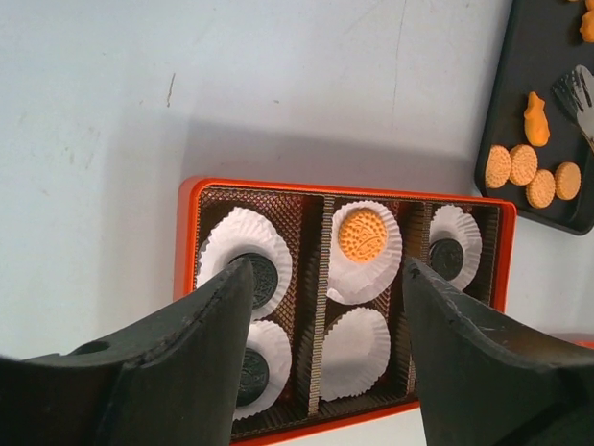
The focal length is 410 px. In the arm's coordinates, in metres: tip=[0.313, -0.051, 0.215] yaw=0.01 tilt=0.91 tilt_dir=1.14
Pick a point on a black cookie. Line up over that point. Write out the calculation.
Black cookie: pixel (265, 273)
Going straight down, the gripper lands at: (209, 221)
Gap right in the image: about 0.043 m
Gap up in the image: about -0.044 m
Image right, in the arm's axes = (cos(yaw), sin(yaw)) = (cos(0.01), sin(0.01)) = (1.000, 0.010)
Image up, in the arm's axes = (-sin(yaw), cos(yaw)) = (-0.010, 1.000)
Move = gap right * image right + gap up * image up = 0.043 * (1.000, 0.010) + (-0.044) * (-0.010, 1.000) = (0.043, -0.044) m
Goal = tip + move = (0.313, -0.051) + (0.043, -0.044) = (0.356, -0.095) m
Distance to move = sqrt(0.043^2 + (-0.044)^2) = 0.062 m
Lined up before the move (within 0.02 m)? 0.062 >= 0.02, so no
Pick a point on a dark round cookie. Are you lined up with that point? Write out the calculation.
Dark round cookie: pixel (253, 379)
Going straight down, the gripper lands at: (209, 221)
Gap right in the image: about 0.031 m
Gap up in the image: about -0.133 m
Image right, in the arm's axes = (cos(yaw), sin(yaw)) = (cos(0.01), sin(0.01)) = (1.000, 0.010)
Image up, in the arm's axes = (-sin(yaw), cos(yaw)) = (-0.010, 1.000)
Move = gap right * image right + gap up * image up = 0.031 * (1.000, 0.010) + (-0.133) * (-0.010, 1.000) = (0.032, -0.133) m
Goal = tip + move = (0.313, -0.051) + (0.032, -0.133) = (0.345, -0.184) m
Distance to move = sqrt(0.032^2 + (-0.133)^2) = 0.137 m
Lined up (within 0.02 m)? 0.137 >= 0.02, so no
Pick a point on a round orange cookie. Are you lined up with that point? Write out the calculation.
Round orange cookie: pixel (361, 232)
Going straight down, the gripper lands at: (209, 221)
Gap right in the image: about 0.136 m
Gap up in the image: about -0.016 m
Image right, in the arm's axes = (cos(yaw), sin(yaw)) = (cos(0.01), sin(0.01)) = (1.000, 0.010)
Image up, in the arm's axes = (-sin(yaw), cos(yaw)) = (-0.010, 1.000)
Move = gap right * image right + gap up * image up = 0.136 * (1.000, 0.010) + (-0.016) * (-0.010, 1.000) = (0.136, -0.015) m
Goal = tip + move = (0.313, -0.051) + (0.136, -0.015) = (0.449, -0.066) m
Distance to move = sqrt(0.136^2 + (-0.015)^2) = 0.137 m
Lined up (within 0.02 m)? 0.137 >= 0.02, so no
